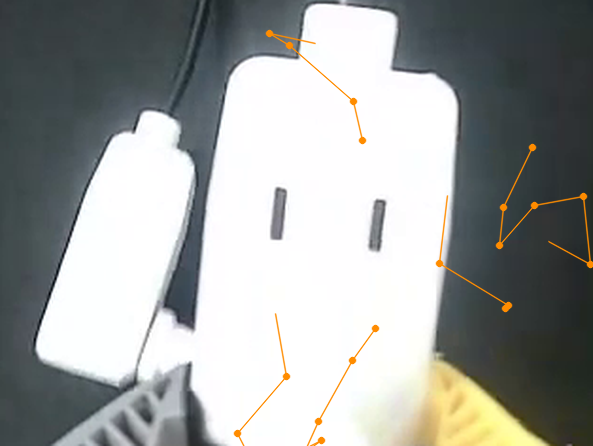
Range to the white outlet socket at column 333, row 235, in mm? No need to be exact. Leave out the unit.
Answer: 117
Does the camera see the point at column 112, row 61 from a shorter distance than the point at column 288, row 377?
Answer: no
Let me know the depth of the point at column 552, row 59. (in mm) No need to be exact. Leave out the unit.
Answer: 200
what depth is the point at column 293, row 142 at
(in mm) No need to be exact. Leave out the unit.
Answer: 120
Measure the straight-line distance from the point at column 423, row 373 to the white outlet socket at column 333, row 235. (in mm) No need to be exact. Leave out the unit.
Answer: 23
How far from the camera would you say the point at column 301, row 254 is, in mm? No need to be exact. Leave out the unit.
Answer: 116
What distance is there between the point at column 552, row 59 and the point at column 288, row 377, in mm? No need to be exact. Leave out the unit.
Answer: 119
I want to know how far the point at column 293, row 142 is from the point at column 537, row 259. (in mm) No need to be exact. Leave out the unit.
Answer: 92
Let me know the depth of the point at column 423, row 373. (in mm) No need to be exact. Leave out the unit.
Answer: 120
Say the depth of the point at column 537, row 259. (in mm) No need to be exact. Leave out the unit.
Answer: 192
